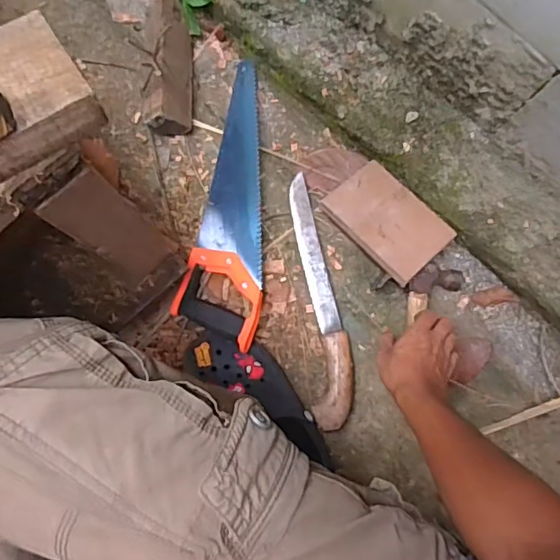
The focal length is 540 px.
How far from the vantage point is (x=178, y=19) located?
804 millimetres

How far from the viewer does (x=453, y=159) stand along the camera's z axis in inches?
29.04

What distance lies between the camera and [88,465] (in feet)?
1.053

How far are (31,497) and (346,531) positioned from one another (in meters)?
0.207

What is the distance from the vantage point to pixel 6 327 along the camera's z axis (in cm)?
35.2

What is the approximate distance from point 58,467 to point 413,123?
62.7 cm

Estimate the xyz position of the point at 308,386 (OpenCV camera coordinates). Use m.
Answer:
(0.040, 0.149, 0.752)

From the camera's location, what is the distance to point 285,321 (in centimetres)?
76.8

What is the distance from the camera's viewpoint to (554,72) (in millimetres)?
560

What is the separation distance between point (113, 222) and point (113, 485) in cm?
25.7

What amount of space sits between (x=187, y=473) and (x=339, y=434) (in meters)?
0.438

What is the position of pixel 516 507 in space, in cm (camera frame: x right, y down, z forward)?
(17.4, 16.8, 39.6)

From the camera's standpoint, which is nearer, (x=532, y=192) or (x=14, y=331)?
(x=14, y=331)

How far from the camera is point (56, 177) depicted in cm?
37.4

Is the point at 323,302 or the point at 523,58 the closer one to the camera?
the point at 523,58

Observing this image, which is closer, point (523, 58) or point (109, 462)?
point (109, 462)

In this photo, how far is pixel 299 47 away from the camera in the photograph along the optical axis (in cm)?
78.0

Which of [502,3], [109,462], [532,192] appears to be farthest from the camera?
[532,192]

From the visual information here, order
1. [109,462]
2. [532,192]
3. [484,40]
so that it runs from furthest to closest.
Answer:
[532,192] > [484,40] > [109,462]

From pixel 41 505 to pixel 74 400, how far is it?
63mm

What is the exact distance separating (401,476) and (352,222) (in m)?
0.357

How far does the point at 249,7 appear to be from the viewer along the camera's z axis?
0.767m

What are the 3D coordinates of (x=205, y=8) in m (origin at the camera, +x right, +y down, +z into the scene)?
(-0.114, -0.413, 0.816)
